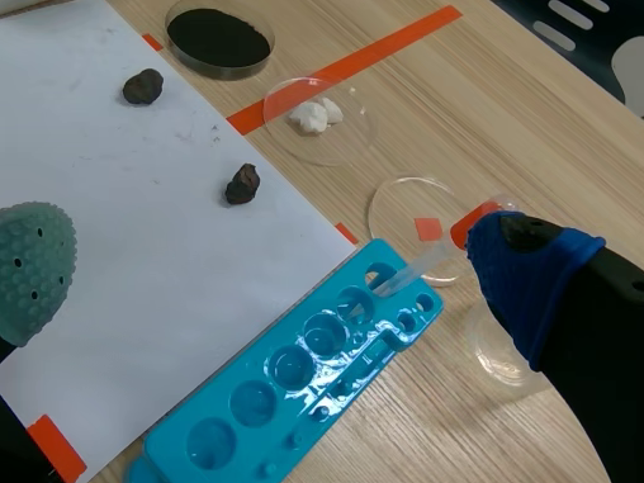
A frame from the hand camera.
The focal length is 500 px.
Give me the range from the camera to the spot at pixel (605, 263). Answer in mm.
83 mm
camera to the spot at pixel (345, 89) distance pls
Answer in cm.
43 cm
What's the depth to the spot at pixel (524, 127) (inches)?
19 in
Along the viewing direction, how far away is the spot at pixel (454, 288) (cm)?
36 cm
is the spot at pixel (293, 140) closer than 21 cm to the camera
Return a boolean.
false
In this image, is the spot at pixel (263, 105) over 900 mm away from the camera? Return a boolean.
false
